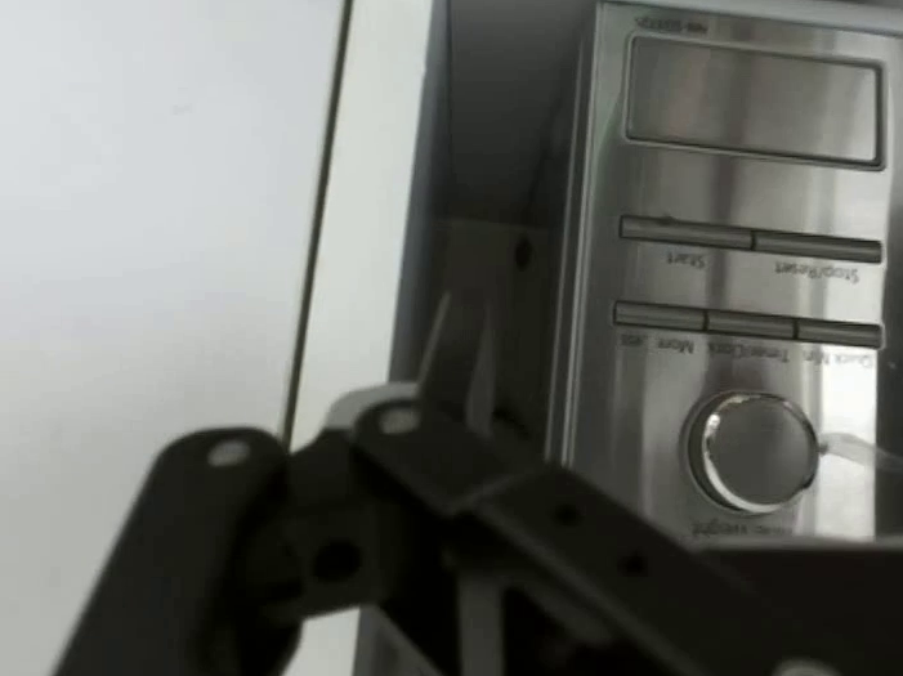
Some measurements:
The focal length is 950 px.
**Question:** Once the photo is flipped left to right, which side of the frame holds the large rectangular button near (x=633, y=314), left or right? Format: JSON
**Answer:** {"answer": "left"}

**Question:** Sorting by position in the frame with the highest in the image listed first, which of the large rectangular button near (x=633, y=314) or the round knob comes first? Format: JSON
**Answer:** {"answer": "the large rectangular button"}

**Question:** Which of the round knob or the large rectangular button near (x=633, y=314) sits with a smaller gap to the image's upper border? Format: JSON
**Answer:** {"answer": "the large rectangular button"}

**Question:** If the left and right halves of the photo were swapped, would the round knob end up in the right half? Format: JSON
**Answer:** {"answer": "no"}

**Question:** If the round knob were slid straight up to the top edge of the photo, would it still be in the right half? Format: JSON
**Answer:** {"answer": "yes"}

